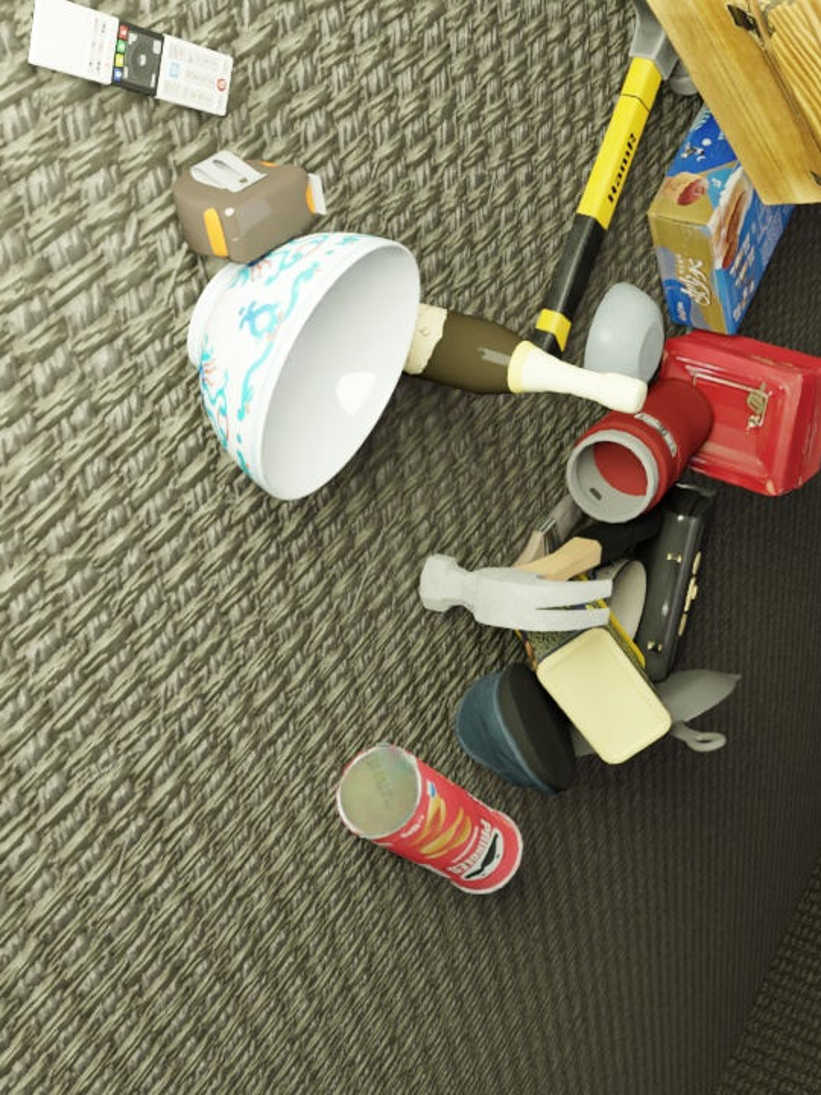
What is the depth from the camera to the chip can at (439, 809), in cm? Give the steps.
Opposite edges: (343, 772), (519, 865)
Actual size across the line of sight ≈ 15.5 cm
Apparent size = √((519 - 343)² + (865 - 772)²) = 199 px
Focal length ≈ 1400 px
Depth = focal length × actual size / apparent size = 1400 × 15.5 / 199 = 109.0 cm
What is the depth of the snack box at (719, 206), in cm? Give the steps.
Opposite edges: (703, 106), (733, 333)
Actual size across the line of sight ≈ 21.4 cm
Apparent size = √((733 - 703)² + (333 - 106)²) = 229 px
Depth = focal length × actual size / apparent size = 1400 × 21.4 / 229 = 130.8 cm
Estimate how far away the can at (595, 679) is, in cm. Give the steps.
Opposite edges: (572, 637), (642, 751)
Actual size across the line of sight ≈ 11.2 cm
Apparent size = √((642 - 572)² + (751 - 637)²) = 134 px
Depth = focal length × actual size / apparent size = 1400 × 11.2 / 134 = 117.0 cm
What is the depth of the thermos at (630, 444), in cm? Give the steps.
Opposite edges: (581, 508), (698, 391)
Actual size across the line of sight ≈ 14.8 cm
Apparent size = √((698 - 581)² + (508 - 391)²) = 165 px
Depth = focal length × actual size / apparent size = 1400 × 14.8 / 165 = 125.6 cm
